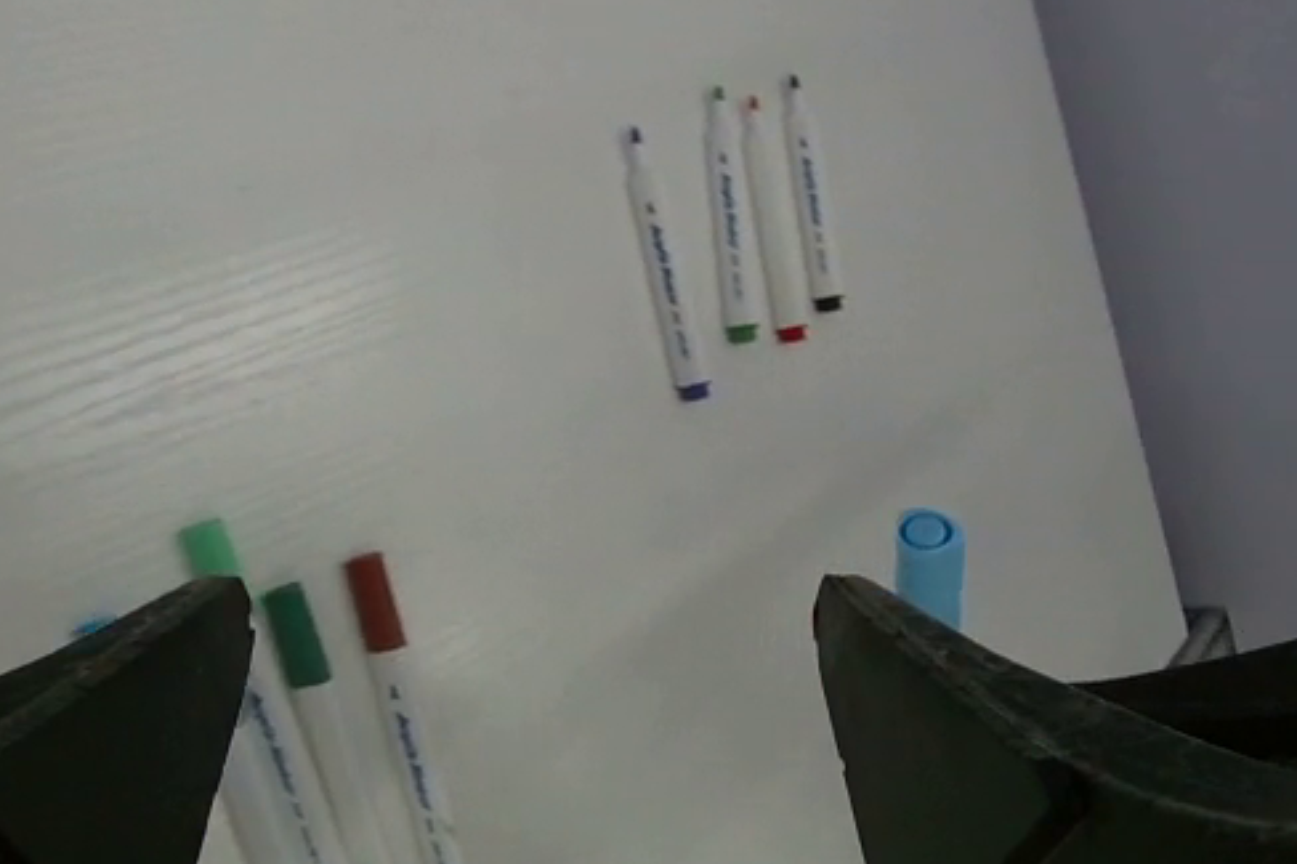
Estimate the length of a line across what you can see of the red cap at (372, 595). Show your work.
Real size ≈ 3.0 cm
Endpoints: (362, 557), (387, 650)
Size in the image = √((387 − 362)² + (650 − 557)²) = 96 px
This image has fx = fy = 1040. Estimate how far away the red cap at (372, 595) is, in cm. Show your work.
Depth = focal length × real size ÷ size in the image = 1040 × 3.0 ÷ 96 = 32.5 cm
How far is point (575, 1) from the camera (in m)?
0.404
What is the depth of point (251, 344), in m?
0.309
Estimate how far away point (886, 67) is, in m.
0.541
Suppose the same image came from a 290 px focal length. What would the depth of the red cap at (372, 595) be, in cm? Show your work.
Depth = focal length × real size ÷ size in the image = 290 × 3.0 ÷ 96 = 9.1 cm
